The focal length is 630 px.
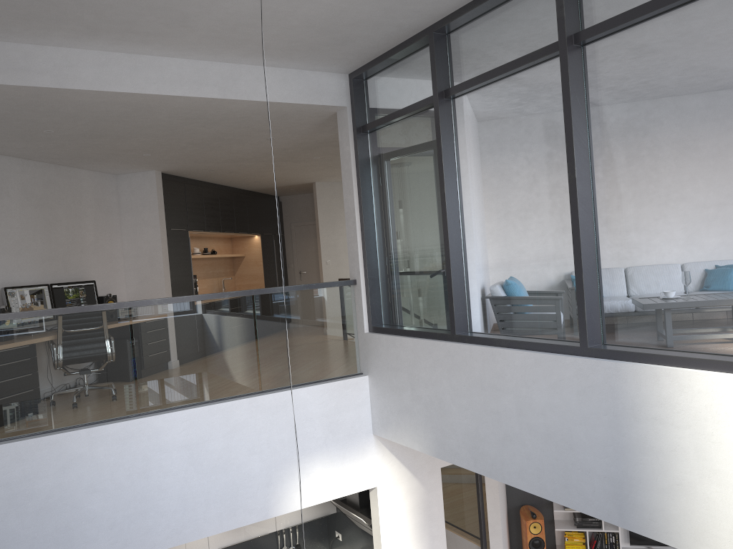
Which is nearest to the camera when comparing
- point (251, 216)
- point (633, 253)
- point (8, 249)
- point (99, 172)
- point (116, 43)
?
point (633, 253)

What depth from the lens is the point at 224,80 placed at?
5.26 metres

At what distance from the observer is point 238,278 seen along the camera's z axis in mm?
11968

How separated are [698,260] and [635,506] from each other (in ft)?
4.58

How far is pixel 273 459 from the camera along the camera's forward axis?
17.8 ft

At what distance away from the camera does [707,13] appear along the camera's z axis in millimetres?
3121

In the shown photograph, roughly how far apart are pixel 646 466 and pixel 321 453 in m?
2.98

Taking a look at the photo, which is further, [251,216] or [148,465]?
[251,216]

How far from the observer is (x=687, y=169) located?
10.7 ft

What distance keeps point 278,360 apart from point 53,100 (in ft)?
9.03

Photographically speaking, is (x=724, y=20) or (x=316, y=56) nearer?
(x=724, y=20)

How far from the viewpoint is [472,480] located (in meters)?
7.68

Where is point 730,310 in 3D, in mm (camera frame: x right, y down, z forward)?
(1801, 179, 3141)

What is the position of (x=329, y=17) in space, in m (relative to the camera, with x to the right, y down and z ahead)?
(-0.26, -1.81, 4.47)

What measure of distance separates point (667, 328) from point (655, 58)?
145 centimetres

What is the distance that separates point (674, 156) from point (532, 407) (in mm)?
1762

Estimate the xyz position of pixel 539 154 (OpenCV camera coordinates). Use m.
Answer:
(1.12, -0.78, 4.12)

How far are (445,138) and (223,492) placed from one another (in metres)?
3.35

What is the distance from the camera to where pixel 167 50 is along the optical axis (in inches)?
192

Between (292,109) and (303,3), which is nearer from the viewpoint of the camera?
(303,3)

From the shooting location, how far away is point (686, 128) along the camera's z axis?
326cm

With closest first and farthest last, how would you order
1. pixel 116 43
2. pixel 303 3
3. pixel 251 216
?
pixel 303 3, pixel 116 43, pixel 251 216

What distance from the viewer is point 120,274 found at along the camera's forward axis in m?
8.64
